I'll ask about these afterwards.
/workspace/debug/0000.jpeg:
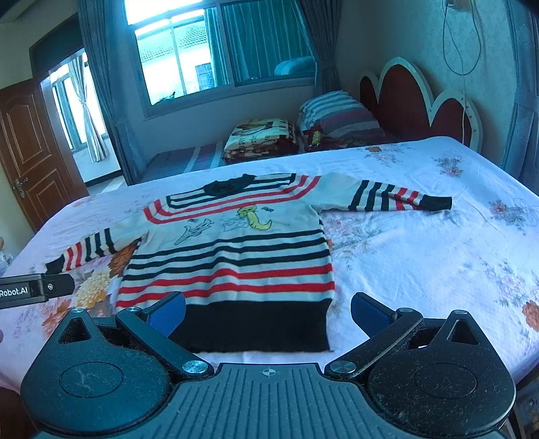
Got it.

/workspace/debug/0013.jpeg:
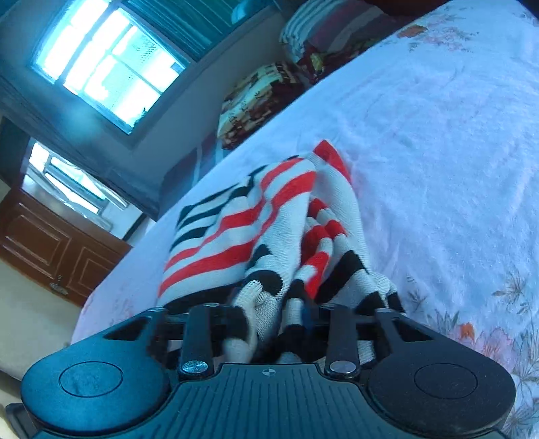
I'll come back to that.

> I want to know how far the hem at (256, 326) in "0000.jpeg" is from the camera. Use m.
Roughly 0.36 m.
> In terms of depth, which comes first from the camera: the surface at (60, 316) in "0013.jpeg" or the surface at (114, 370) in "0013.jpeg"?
The surface at (114, 370) in "0013.jpeg".
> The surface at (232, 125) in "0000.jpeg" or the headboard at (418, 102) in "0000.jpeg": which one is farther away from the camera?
The surface at (232, 125) in "0000.jpeg".
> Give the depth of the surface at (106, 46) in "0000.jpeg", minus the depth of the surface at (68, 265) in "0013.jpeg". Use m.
-0.48 m.
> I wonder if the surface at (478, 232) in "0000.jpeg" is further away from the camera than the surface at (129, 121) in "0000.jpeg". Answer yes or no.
No.
